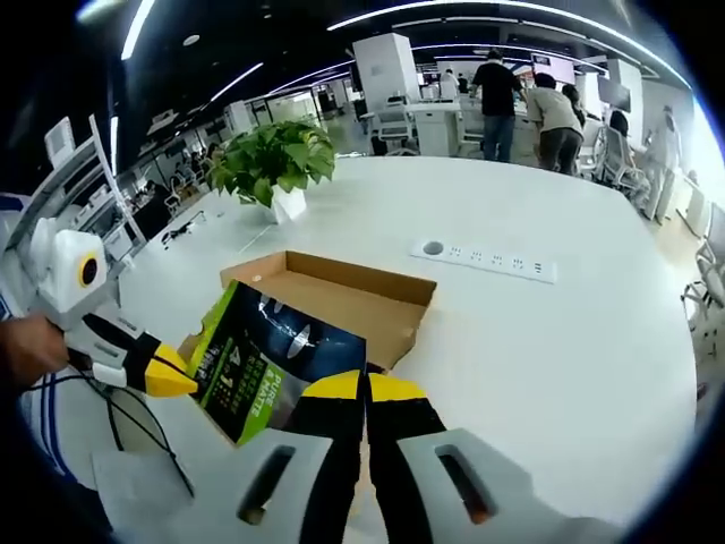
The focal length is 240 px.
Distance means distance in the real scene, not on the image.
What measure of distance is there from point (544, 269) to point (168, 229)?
69.34 inches

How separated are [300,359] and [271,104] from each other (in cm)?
706.9

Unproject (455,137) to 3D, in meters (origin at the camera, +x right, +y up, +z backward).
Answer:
(1.208, 1.698, -2.617)

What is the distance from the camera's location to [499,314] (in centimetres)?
31.4

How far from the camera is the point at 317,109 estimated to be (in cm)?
508.5

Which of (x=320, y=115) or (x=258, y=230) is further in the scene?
(x=320, y=115)

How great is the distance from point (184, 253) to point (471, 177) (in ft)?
3.572

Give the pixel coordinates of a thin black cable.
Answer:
(134, 421)

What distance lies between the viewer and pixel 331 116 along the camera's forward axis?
4892mm

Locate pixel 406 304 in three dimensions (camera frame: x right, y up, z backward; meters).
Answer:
(0.063, -0.054, -0.346)

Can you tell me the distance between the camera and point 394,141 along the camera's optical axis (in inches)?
119.07

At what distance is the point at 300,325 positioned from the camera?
153 millimetres

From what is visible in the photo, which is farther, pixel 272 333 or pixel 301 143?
pixel 301 143

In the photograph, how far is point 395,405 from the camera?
0.263ft

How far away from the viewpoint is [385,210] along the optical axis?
1.993 ft

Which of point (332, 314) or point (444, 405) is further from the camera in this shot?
point (332, 314)

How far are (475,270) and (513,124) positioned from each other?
8.383 ft

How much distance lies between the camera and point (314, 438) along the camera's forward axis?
5.9 cm
